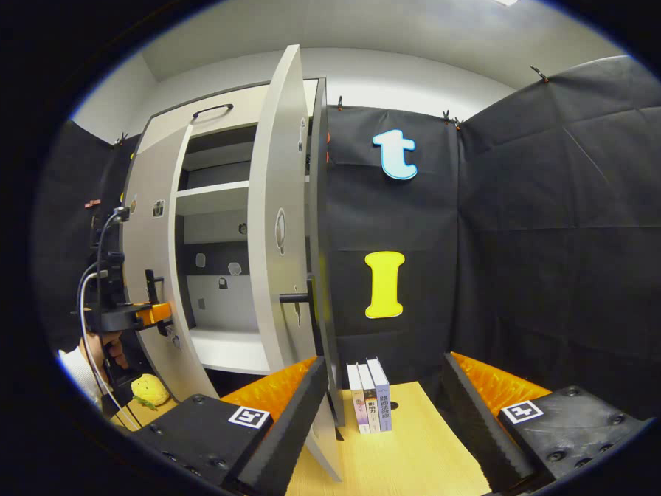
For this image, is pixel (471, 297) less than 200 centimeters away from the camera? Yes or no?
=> Yes
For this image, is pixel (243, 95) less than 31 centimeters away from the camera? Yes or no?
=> No
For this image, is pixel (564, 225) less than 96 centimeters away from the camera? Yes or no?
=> Yes
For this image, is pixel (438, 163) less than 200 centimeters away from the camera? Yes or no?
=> Yes
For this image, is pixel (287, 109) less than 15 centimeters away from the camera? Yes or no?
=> No
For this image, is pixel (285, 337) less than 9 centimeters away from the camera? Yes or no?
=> No
